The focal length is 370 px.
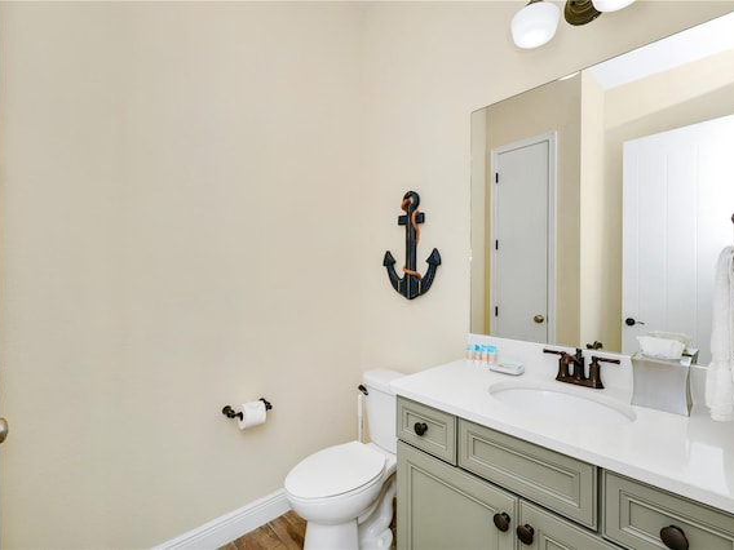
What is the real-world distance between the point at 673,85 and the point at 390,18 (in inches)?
59.9

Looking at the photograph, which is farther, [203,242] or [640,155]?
[203,242]

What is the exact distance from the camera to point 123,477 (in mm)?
1497

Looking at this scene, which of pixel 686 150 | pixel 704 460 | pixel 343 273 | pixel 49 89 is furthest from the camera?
pixel 343 273

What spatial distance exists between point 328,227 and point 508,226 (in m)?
1.01

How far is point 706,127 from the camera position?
3.55 feet

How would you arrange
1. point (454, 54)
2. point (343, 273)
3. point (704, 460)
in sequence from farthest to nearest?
point (343, 273), point (454, 54), point (704, 460)

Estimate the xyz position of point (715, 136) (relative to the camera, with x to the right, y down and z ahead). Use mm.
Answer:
(1049, -418, 1072)

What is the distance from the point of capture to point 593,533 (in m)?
0.85

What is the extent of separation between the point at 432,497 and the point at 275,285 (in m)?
1.20

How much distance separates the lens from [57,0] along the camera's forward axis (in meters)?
1.35

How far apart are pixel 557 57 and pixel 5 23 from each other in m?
1.94

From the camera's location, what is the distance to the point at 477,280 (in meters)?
1.70

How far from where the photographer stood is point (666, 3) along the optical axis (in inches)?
45.8

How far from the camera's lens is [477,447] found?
1.09 meters

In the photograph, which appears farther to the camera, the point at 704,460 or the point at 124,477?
the point at 124,477

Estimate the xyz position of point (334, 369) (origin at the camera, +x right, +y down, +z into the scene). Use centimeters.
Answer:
(-19, 56, 219)

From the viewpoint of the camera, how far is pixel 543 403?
1.31m

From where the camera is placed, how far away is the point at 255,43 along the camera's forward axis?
1838 millimetres

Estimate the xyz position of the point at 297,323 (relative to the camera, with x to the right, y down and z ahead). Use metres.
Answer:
(-0.37, 0.26, 2.02)

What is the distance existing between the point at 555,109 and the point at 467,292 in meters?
0.85

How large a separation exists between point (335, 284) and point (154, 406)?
3.45 ft

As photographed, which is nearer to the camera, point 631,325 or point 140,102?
point 631,325
